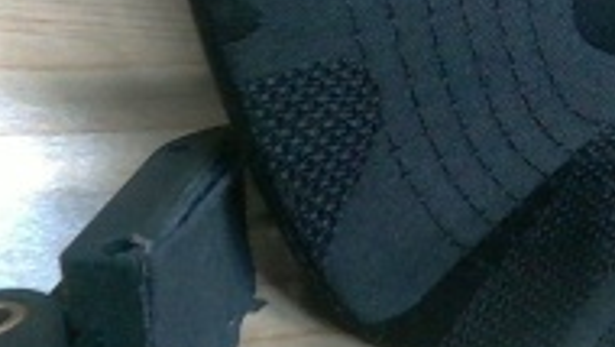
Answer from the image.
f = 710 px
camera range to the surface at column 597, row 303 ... 0.111m
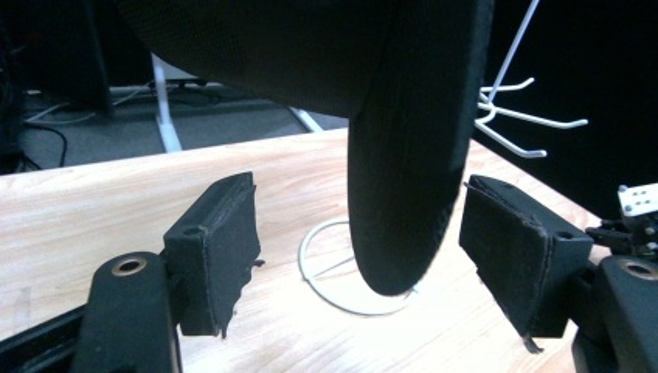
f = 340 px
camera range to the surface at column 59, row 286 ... 0.298m
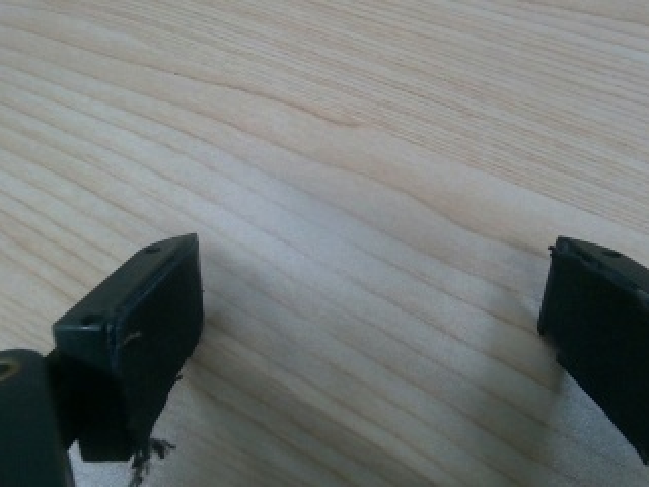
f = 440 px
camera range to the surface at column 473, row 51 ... 0.147m
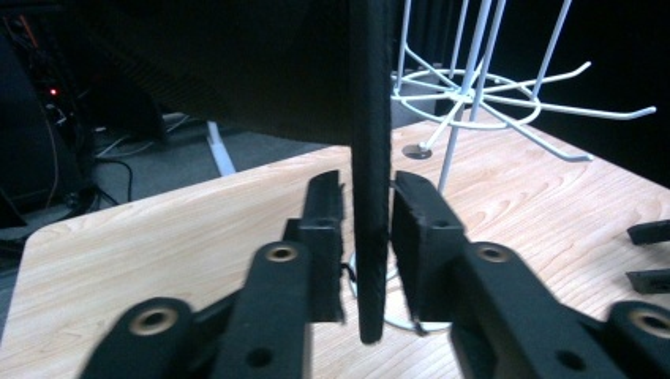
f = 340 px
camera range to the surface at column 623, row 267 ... 0.377m
